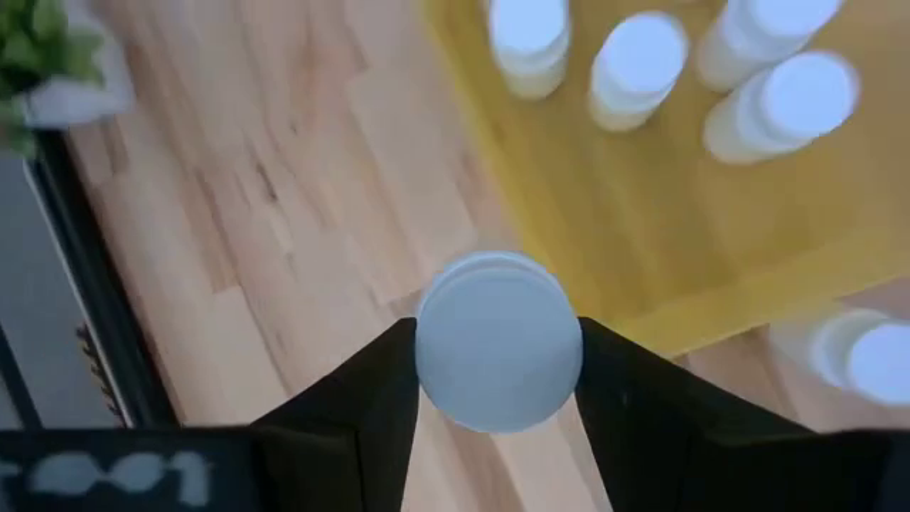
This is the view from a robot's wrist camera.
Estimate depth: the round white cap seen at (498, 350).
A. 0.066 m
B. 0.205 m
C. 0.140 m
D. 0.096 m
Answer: D
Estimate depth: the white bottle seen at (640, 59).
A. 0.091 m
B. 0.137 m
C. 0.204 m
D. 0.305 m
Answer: C
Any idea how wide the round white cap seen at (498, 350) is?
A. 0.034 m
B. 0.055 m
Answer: A
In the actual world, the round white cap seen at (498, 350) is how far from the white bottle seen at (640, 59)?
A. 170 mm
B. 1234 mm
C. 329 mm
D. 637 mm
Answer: A
